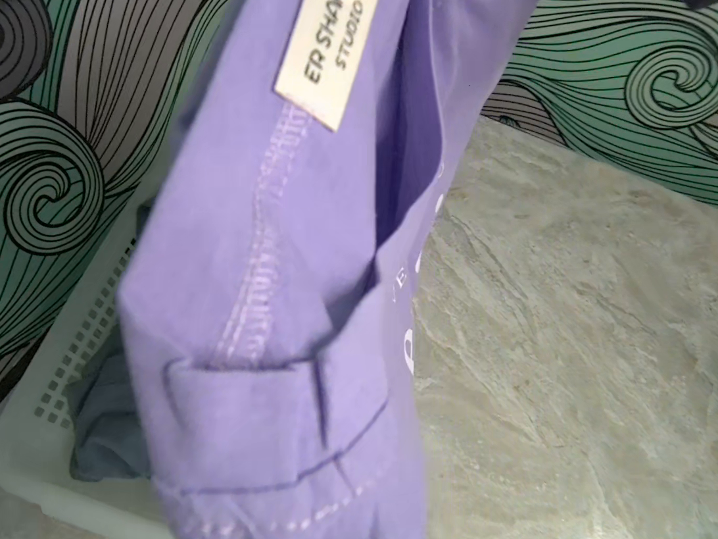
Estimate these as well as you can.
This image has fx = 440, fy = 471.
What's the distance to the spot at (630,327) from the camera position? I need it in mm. It's about 499 mm away.
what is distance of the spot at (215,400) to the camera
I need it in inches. Looks like 2.5 in.
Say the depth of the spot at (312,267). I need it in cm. About 8.0 cm.
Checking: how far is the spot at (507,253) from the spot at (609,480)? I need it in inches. Around 9.8 in.
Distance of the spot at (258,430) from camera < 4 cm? no
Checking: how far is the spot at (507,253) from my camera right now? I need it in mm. Somewhere near 539 mm.
